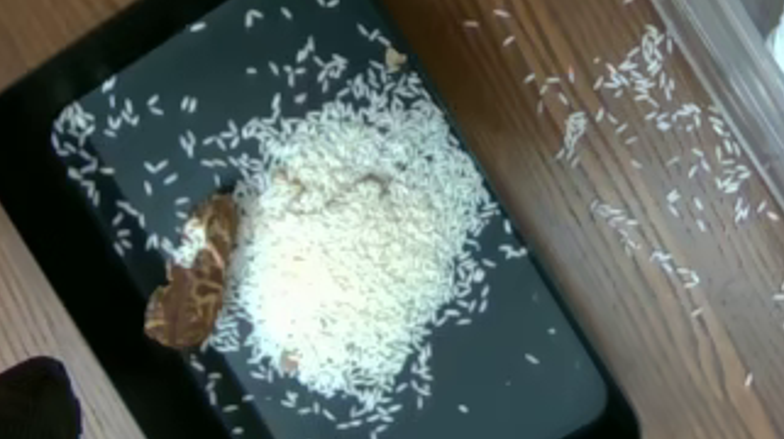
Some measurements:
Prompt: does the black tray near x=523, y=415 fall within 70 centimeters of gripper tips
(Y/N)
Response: Y.

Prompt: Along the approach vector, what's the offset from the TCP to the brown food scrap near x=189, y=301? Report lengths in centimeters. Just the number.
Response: 20.7

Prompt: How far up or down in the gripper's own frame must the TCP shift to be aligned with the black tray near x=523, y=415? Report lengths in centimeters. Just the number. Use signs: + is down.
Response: 20.5

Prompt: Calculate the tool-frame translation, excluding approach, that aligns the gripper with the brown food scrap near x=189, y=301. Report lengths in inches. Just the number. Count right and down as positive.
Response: [-4.7, 5.9]

